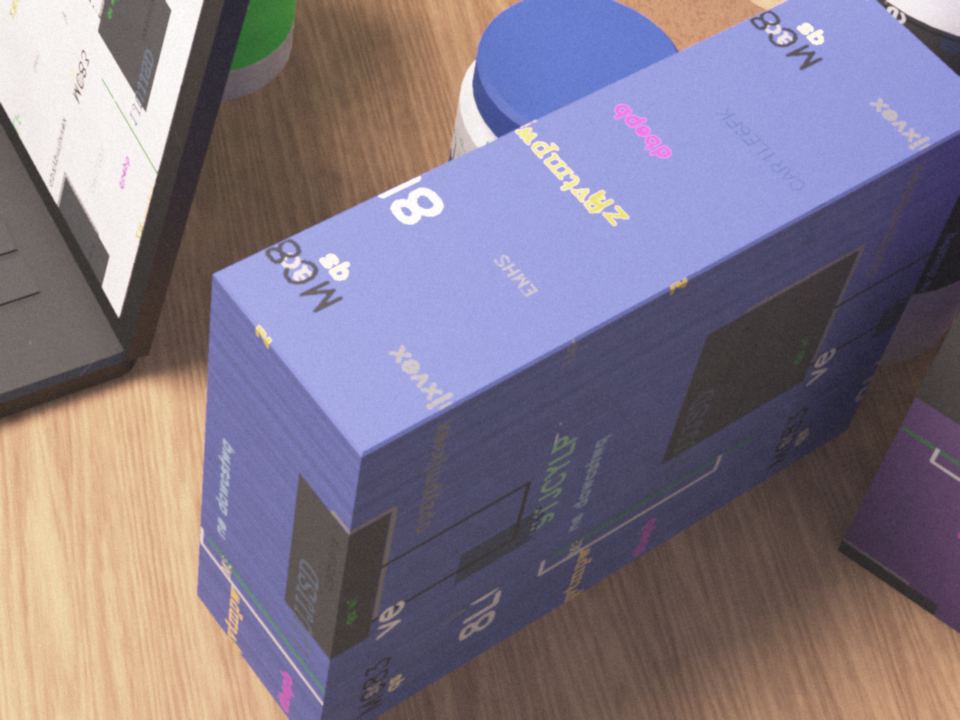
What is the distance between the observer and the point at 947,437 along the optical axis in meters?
0.612

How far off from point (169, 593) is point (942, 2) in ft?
0.928

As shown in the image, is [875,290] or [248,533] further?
[875,290]

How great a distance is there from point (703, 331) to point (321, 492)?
11.5 centimetres

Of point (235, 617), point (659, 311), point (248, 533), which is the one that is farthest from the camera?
point (235, 617)

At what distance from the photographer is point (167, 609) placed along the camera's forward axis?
0.634 m

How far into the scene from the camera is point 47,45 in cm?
67.3

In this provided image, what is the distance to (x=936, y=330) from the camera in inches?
28.49

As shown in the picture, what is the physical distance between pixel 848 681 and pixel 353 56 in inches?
11.52

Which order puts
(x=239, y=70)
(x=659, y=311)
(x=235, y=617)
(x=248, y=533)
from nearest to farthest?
1. (x=659, y=311)
2. (x=248, y=533)
3. (x=235, y=617)
4. (x=239, y=70)

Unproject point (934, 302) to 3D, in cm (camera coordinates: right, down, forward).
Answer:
(15.0, -1.9, 70.3)

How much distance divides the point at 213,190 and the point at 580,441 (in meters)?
0.220

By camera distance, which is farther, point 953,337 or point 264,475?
point 953,337

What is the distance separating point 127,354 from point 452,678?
146 millimetres

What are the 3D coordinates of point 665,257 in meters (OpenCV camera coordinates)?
(0.047, -0.026, 0.536)

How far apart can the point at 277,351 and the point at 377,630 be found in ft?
0.341

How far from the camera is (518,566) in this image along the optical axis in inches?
23.80

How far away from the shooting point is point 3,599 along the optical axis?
62.9 cm

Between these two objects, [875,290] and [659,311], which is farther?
[875,290]

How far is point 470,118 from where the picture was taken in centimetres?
63.8

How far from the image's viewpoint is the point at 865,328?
0.644m

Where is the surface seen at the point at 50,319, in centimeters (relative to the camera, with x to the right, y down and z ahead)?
(-13.7, -1.3, 67.7)

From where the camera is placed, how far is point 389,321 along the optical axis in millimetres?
512
